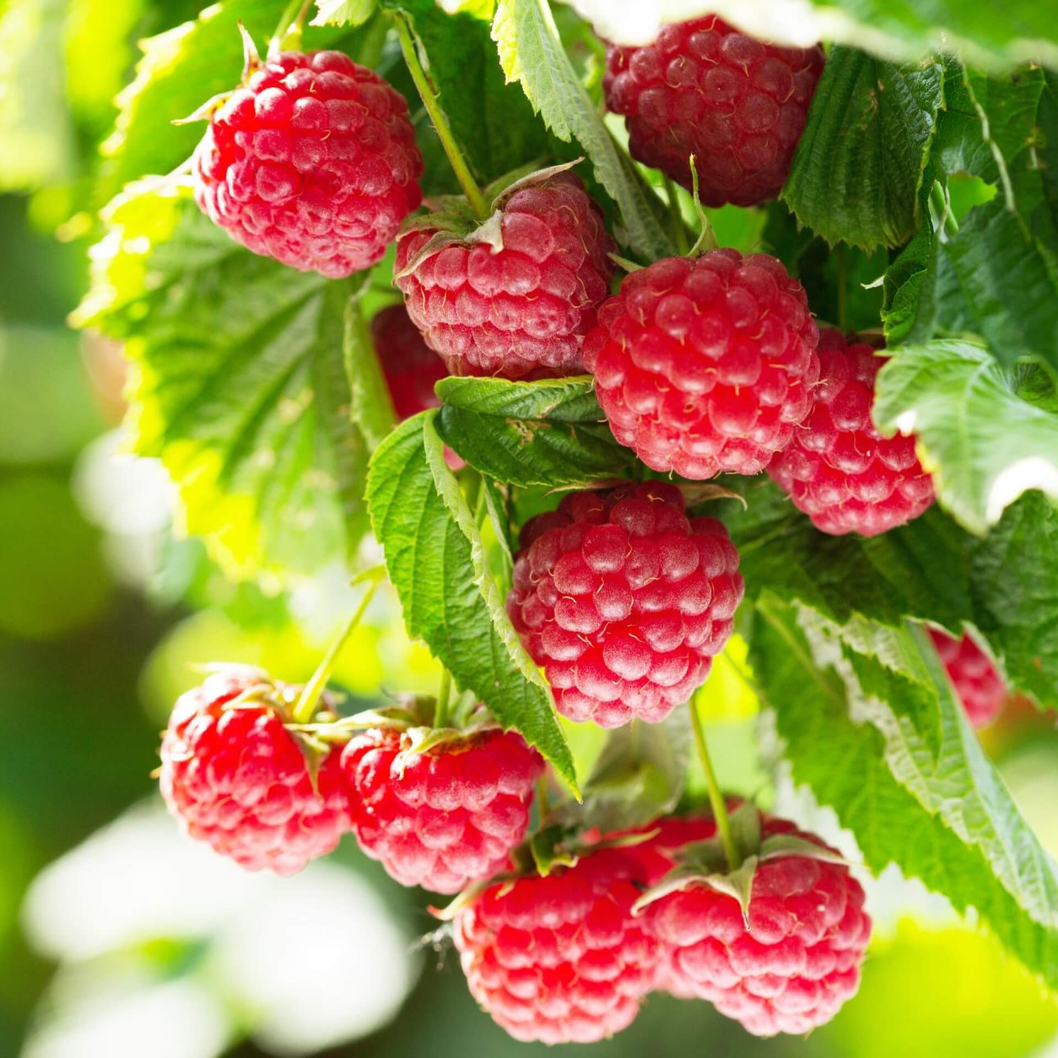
* **the spot at pixel (355, 115) depth (from camera):** 157mm
* **the red raspberry at (623, 600) depth (from camera):** 153mm
* **the raspberry stem at (438, 118) camera depth:** 152mm
